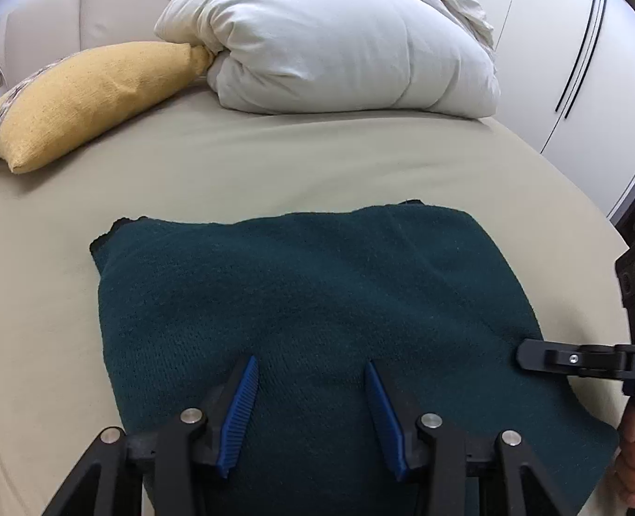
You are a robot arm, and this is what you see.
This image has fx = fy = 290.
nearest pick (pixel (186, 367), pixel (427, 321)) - Pixel (186, 367)
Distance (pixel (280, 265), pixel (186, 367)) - 6 cm
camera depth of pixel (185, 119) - 30 cm
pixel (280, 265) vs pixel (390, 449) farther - Pixel (280, 265)
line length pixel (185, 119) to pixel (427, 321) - 34 cm
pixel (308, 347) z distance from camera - 11 cm
